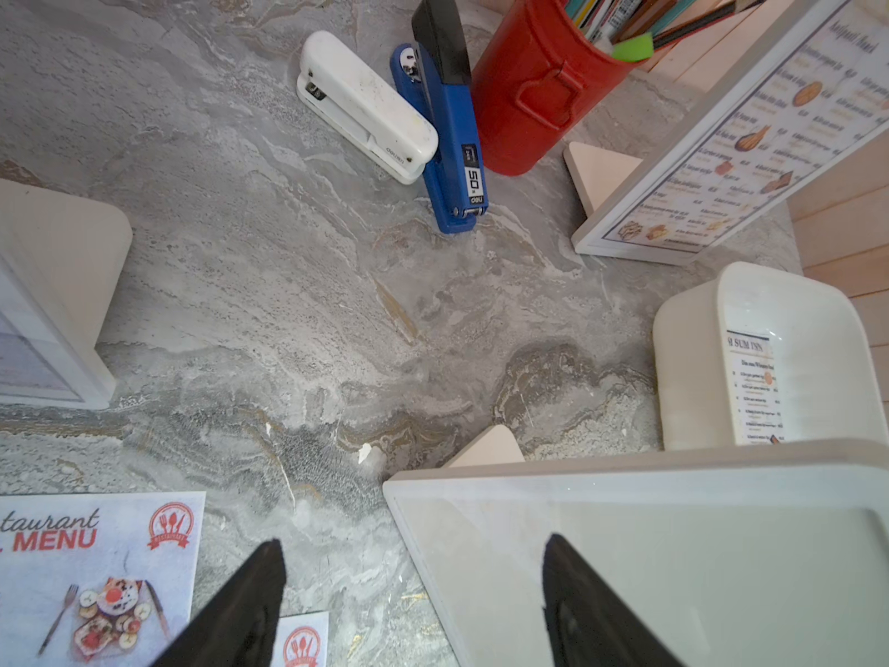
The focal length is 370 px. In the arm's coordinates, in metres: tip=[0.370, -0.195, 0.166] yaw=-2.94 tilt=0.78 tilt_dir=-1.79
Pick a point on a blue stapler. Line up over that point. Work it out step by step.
Blue stapler: at (451, 150)
Spot straight below the gripper: (322, 484)
Offset right in the picture ≈ 0.073 m
Offset up in the picture ≈ 0.210 m
Picture right, in the arm's axes = (cos(yaw), sin(yaw)) = (cos(-2.94), sin(-2.94)) = (-0.980, -0.200)
Picture up, in the arm's axes = (-sin(yaw), cos(yaw)) = (0.200, -0.980)
Move = offset right × picture right + offset up × picture up = 0.073 × (-0.980, -0.200) + 0.210 × (0.200, -0.980) = (-0.030, -0.220) m
Goal = tip + move = (0.370, -0.195) + (-0.030, -0.220) = (0.340, -0.415) m
Length of the move = √((-0.030)² + (-0.220)²) = 0.222 m
Lined up before moving (within 0.02 m)? 0.222 ≥ 0.02, so no
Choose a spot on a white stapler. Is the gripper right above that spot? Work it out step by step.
White stapler: at (368, 110)
Spot straight below the gripper: (322, 484)
Offset right in the picture ≈ 0.013 m
Offset up in the picture ≈ 0.223 m
Picture right, in the arm's axes = (cos(yaw), sin(yaw)) = (cos(-2.94), sin(-2.94)) = (-0.980, -0.200)
Picture up, in the arm's axes = (-sin(yaw), cos(yaw)) = (0.200, -0.980)
Move = offset right × picture right + offset up × picture up = 0.013 × (-0.980, -0.200) + 0.223 × (0.200, -0.980) = (0.032, -0.221) m
Goal = tip + move = (0.370, -0.195) + (0.032, -0.221) = (0.402, -0.416) m
Length of the move = √(0.032² + (-0.221)²) = 0.223 m
Lined up (within 0.02 m)? 0.223 ≥ 0.02, so no
